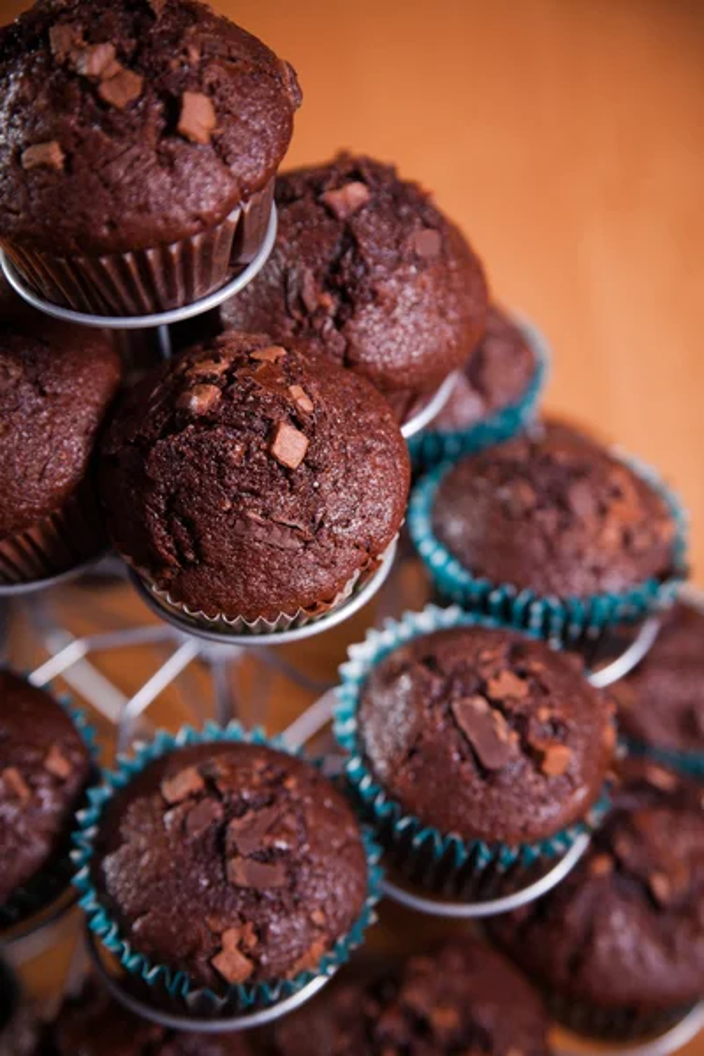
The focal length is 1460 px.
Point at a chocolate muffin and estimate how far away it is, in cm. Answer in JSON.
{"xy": [254, 479], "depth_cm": 32.5}
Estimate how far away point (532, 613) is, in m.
0.444
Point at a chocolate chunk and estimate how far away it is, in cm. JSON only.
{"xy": [484, 731], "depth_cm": 37.9}
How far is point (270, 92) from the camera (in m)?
0.324
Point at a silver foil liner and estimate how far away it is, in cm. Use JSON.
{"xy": [261, 622], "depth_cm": 33.9}
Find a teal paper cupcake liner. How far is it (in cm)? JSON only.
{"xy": [164, 975], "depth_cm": 35.5}
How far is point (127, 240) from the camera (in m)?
0.314
